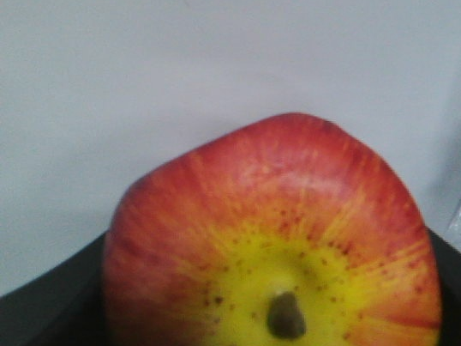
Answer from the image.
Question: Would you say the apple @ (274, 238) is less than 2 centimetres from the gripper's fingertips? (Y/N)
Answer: N.

